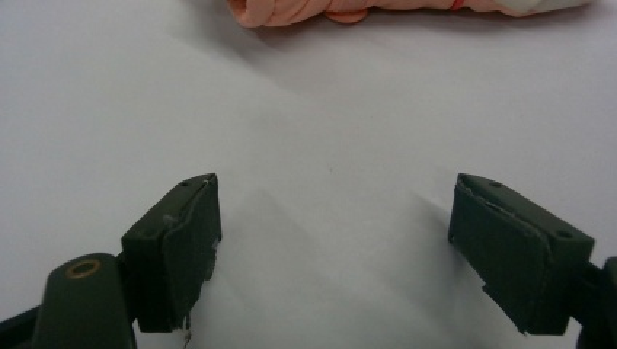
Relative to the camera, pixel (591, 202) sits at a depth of 11.9 cm.
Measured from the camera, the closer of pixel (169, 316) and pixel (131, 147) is pixel (169, 316).
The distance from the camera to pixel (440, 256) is 11.1 cm.
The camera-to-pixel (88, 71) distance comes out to 14.6 cm.
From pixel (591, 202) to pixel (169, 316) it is 14.8 cm.
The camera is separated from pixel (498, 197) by 7.9 cm.
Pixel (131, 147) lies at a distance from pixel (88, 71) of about 5.0 cm.
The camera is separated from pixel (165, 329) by 6.7 cm.
